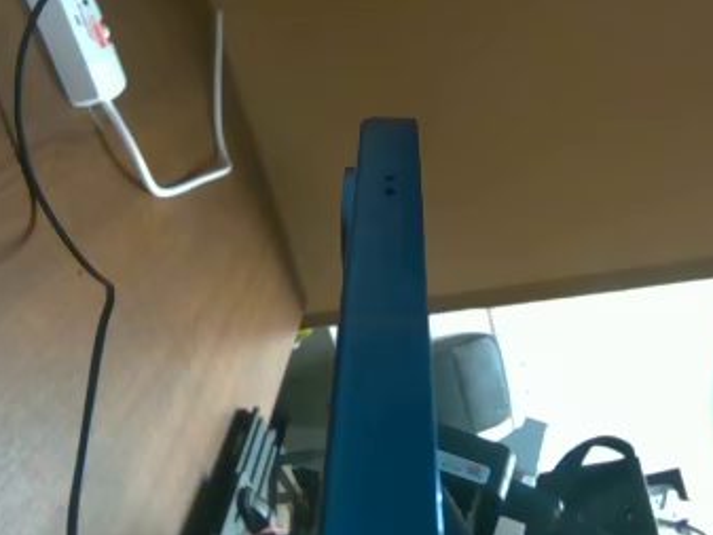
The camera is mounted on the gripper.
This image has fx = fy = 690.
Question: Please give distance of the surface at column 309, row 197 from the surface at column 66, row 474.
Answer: Estimated: 23.6 inches.

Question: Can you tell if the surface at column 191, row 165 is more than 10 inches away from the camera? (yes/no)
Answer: yes

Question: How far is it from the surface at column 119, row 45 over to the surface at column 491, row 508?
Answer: The distance is about 21.7 inches.

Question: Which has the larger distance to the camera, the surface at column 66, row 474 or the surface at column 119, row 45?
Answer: The farther one is the surface at column 119, row 45.

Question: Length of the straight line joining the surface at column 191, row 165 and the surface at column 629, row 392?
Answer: Close to 113.3 inches.

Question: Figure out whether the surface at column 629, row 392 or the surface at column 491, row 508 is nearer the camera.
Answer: The surface at column 491, row 508 is closest.

